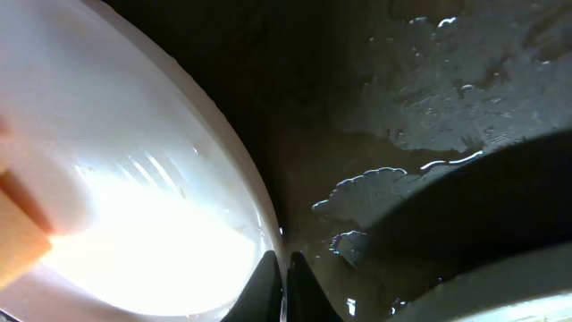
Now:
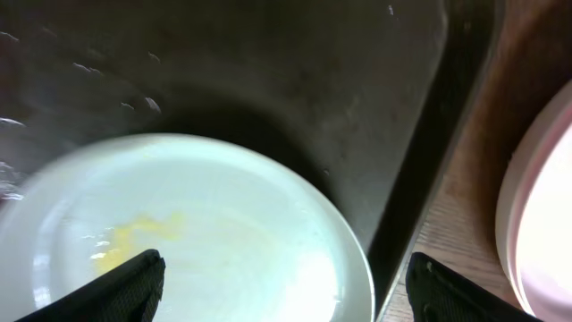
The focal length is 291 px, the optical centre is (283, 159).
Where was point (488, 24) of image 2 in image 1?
out of view
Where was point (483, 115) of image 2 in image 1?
out of view
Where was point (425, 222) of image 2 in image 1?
out of view
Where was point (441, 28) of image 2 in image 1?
out of view
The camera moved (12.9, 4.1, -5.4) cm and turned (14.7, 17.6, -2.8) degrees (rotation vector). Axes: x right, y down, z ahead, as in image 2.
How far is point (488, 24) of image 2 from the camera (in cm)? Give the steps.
Match in image 1: out of view, so can't triangulate
Estimated depth ≈ 13.3 cm
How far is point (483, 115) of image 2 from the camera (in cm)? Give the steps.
Match in image 1: out of view, so can't triangulate
Estimated depth ≈ 14.4 cm
